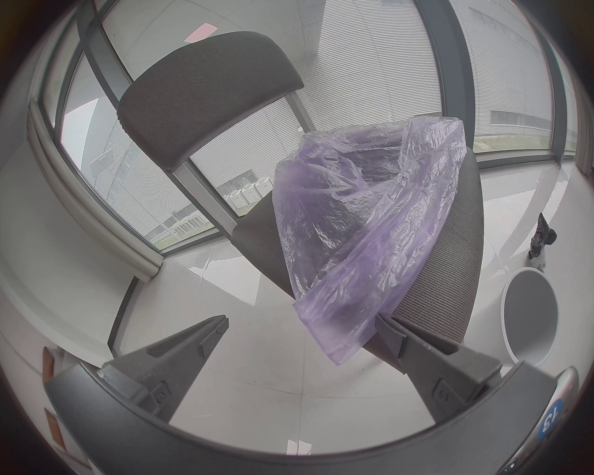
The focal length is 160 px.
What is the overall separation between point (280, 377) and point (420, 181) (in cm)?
67.0

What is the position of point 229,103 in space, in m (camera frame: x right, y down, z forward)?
(-0.126, -0.250, 0.227)

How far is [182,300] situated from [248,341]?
719 millimetres

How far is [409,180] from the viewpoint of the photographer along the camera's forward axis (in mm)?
147

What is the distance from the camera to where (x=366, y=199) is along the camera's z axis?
14.8cm

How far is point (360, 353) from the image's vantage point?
16.48 inches

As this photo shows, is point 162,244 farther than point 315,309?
Yes

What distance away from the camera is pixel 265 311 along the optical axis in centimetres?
65.6

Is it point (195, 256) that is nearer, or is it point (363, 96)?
point (363, 96)

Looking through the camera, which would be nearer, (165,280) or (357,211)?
(357,211)

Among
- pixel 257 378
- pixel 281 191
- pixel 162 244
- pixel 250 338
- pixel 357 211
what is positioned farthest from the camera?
pixel 162 244

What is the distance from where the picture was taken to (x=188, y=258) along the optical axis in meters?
1.28

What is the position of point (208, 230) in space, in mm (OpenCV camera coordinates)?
(-766, -73, 1275)

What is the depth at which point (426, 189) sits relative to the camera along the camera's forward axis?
0.428ft

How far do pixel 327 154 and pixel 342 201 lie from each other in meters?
0.13

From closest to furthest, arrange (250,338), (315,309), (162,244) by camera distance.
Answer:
1. (315,309)
2. (250,338)
3. (162,244)

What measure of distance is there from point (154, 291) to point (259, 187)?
1.49 metres

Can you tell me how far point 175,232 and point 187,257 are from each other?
29.9 centimetres

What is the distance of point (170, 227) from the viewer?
4.203 feet

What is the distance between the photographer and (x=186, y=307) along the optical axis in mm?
885

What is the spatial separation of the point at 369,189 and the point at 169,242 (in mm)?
1992

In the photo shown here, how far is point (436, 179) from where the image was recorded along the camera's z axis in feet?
0.43

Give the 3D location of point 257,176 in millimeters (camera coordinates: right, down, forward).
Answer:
(-239, -373, 902)
